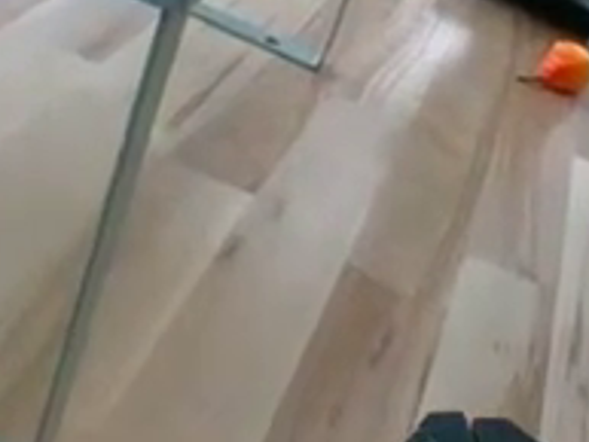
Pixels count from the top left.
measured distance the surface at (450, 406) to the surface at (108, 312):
4.7 inches
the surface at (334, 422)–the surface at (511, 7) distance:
18.2 inches
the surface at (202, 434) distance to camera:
11.6 inches
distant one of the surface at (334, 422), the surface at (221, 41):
the surface at (221, 41)
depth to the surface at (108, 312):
12.8 inches
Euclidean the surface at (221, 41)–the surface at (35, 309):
8.9 inches
